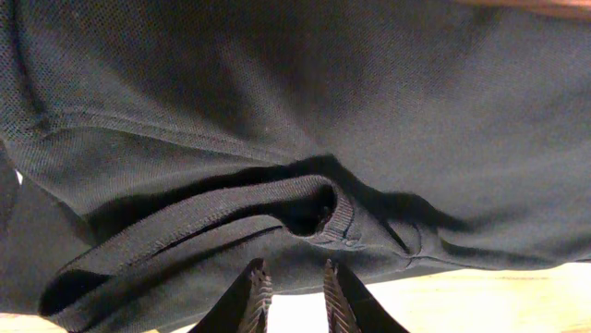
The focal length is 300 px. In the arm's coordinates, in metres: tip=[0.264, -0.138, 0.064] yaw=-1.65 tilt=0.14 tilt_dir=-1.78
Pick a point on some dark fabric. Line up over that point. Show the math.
Dark fabric: at (183, 103)
Going straight down, the gripper lands at: (281, 193)
Gap right in the image ≈ -0.036 m
Gap up in the image ≈ 0.043 m
Image right, in the arm's axes = (cos(yaw), sin(yaw)) = (cos(-1.65), sin(-1.65)) = (-0.079, -0.997)
Image up, in the arm's axes = (-sin(yaw), cos(yaw)) = (0.997, -0.079)
Move = gap right · image right + gap up · image up = -0.036 · (-0.079, -0.997) + 0.043 · (0.997, -0.079) = (0.046, 0.032) m
Goal = tip + move = (0.264, -0.138) + (0.046, 0.032) = (0.310, -0.106) m
Distance to move = √(0.046² + 0.032²) = 0.056 m
Lined up before moving (within 0.02 m)? 0.056 ≥ 0.02, so no
